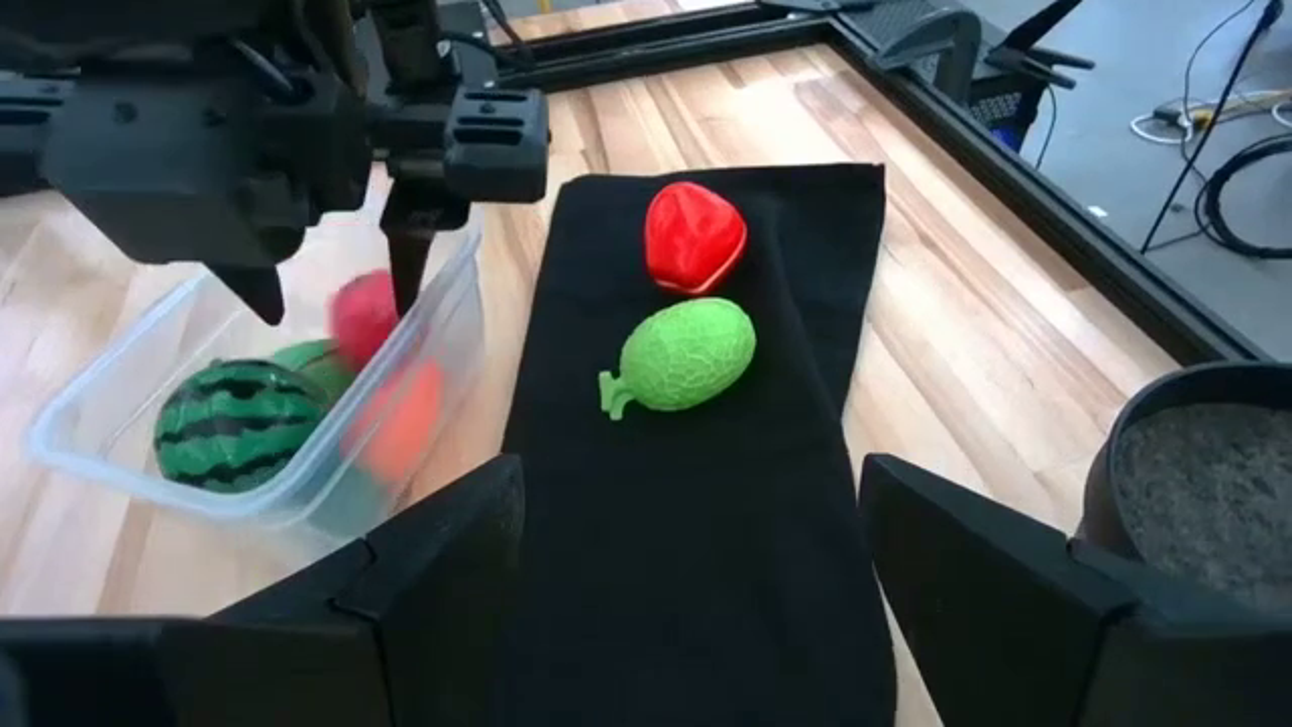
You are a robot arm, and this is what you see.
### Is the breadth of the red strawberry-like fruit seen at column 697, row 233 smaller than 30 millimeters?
No

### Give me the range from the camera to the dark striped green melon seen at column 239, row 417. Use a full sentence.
The z-distance from the camera to the dark striped green melon seen at column 239, row 417 is 246 millimeters.

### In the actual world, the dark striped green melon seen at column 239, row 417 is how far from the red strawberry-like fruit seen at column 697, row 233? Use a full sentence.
A straight line from the dark striped green melon seen at column 239, row 417 to the red strawberry-like fruit seen at column 697, row 233 would be 233 millimeters long.

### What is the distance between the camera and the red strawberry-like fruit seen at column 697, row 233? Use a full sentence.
The z-distance from the camera to the red strawberry-like fruit seen at column 697, row 233 is 359 millimeters.

